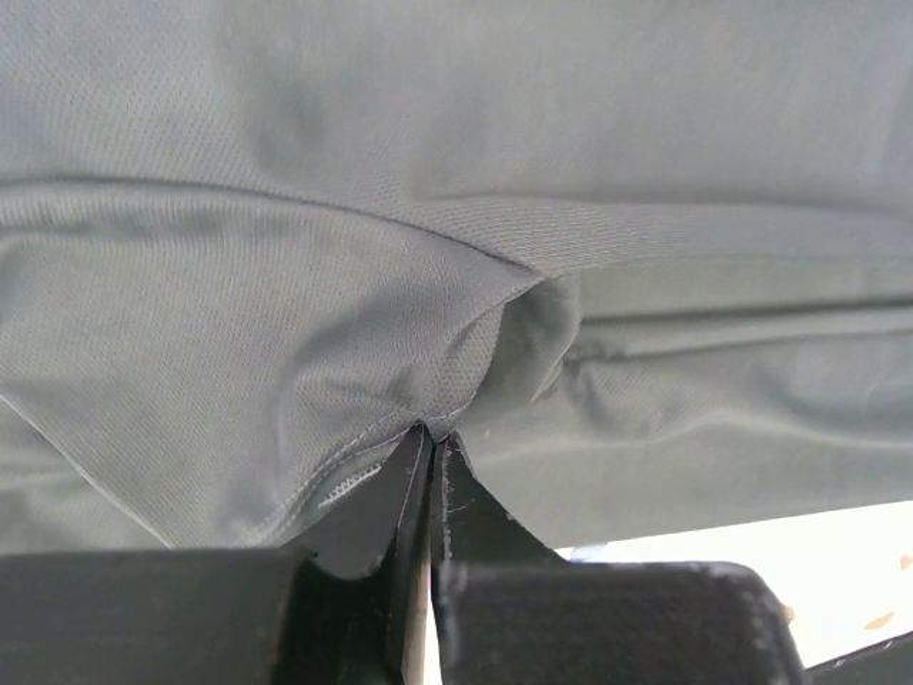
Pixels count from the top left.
[request] Which way, and how far, should the hand shift sideways to be centered on the grey cloth at pixel column 597, row 236?
[reply] Right 4.7 centimeters.
[request] Along the approach vector, what's the offset from the TCP to the grey cloth at pixel column 597, row 236?
[reply] 5.1 centimeters.
